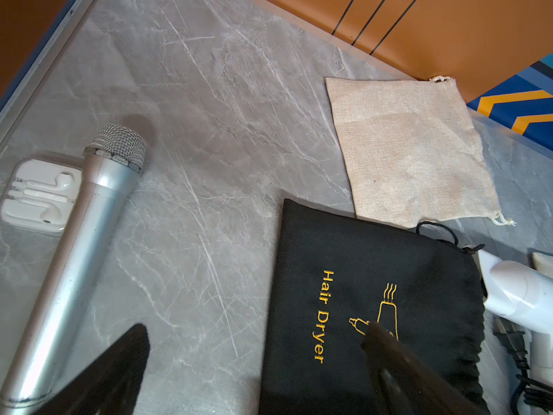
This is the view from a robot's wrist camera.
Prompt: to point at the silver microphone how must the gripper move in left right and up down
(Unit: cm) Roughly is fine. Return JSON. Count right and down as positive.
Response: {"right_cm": -12, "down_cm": -4}

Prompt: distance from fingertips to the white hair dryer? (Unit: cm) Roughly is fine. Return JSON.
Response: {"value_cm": 35}

